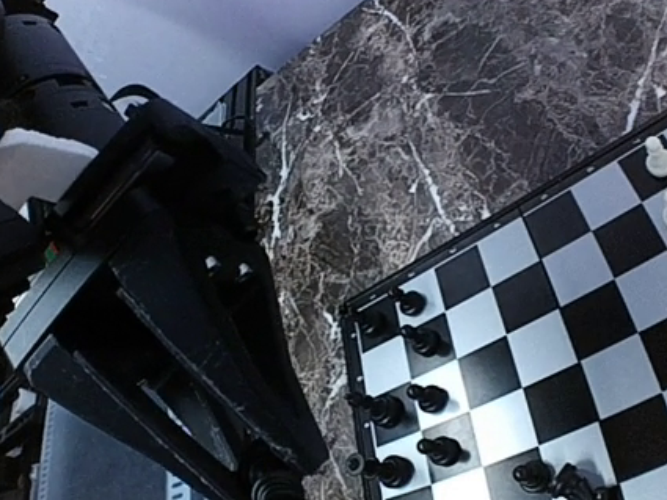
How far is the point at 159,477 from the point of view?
1.492ft

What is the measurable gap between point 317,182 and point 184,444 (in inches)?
14.28

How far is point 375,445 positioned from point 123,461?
13.49 inches

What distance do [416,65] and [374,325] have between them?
25.0 centimetres

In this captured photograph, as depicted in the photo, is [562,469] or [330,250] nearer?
[562,469]

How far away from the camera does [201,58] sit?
695 millimetres

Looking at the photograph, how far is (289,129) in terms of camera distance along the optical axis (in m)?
0.561

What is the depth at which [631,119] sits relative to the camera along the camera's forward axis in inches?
11.34

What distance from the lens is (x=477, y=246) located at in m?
0.312

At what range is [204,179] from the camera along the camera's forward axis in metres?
0.166

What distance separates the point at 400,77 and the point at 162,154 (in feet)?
1.208

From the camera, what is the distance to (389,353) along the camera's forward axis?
0.322 metres

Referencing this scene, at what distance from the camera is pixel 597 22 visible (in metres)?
0.336

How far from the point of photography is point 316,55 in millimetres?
595

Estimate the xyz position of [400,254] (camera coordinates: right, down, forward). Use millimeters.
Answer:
(47, 3, 375)

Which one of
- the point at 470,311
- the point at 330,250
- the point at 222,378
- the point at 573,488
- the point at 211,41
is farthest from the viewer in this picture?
the point at 211,41

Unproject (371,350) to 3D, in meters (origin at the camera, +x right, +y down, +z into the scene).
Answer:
(0.024, 0.063, 0.334)

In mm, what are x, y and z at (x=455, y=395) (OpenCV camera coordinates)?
(66, 78, 277)

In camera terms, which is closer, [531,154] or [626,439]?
[626,439]

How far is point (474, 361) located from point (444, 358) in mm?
20

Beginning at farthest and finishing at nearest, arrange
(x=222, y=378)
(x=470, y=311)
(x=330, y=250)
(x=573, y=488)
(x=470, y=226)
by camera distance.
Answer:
(x=330, y=250)
(x=470, y=226)
(x=470, y=311)
(x=573, y=488)
(x=222, y=378)

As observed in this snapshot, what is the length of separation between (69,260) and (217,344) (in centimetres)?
4.8

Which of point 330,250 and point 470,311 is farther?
point 330,250
